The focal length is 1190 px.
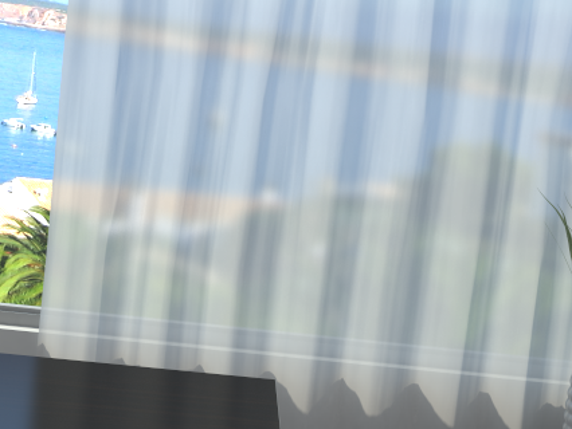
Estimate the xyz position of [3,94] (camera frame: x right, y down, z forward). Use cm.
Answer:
(-107, -45, 467)

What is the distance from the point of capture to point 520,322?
4563 mm

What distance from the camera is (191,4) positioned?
4.46 m

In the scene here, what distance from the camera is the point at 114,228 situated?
4491 millimetres

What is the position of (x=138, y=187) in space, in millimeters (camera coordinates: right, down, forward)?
(-546, -101, 4532)

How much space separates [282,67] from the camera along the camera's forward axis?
14.7 feet

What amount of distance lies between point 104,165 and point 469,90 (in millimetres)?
1398

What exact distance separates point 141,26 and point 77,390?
2.56 m

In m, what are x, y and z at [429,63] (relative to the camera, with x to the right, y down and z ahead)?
(0.54, -0.57, 4.47)

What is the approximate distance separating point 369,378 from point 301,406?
0.28 m

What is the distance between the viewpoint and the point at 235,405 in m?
2.13

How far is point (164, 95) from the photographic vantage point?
4.51 metres

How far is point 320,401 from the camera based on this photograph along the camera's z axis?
457cm

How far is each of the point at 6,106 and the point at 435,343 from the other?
1.88m

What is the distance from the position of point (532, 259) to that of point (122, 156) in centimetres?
160

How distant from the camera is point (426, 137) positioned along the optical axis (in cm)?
450

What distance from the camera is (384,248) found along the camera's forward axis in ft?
14.9

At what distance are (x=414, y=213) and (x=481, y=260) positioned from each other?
32 cm
